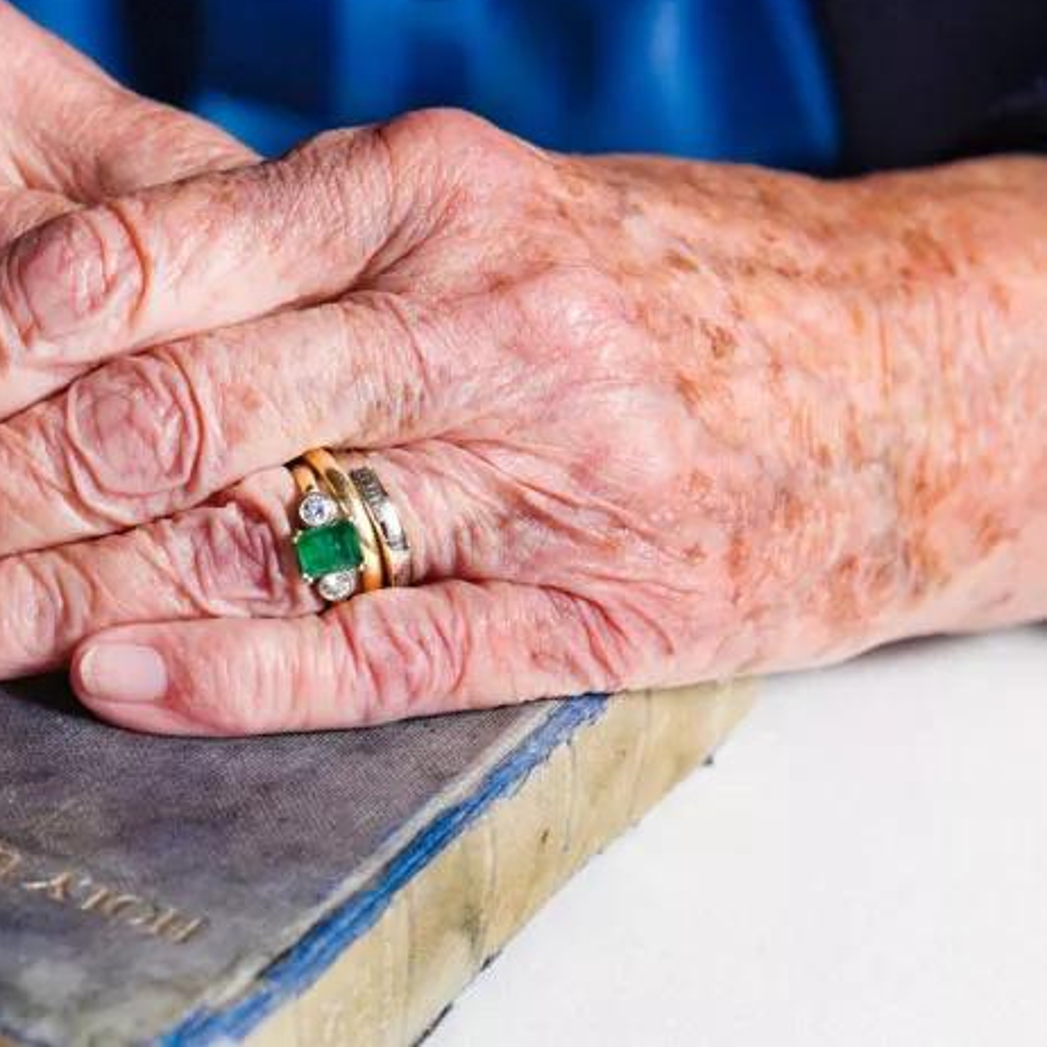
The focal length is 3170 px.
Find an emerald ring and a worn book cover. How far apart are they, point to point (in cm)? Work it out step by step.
Emerald ring: at (341, 531), depth ≈ 40.1 cm
Worn book cover: at (10, 853), depth ≈ 36.2 cm
Difference across the image ≈ 5.4 cm
Depth difference = 40.1 - 36.2 = 3.9 cm
Total distance = sqrt(difference across the image^2 + depth difference^2) = sqrt(5.4^2 + 3.9^2) = 6.7 cm
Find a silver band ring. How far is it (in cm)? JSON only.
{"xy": [386, 524], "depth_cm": 40.4}
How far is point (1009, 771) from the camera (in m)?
0.442
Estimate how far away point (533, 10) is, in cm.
52.9
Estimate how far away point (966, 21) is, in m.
0.522
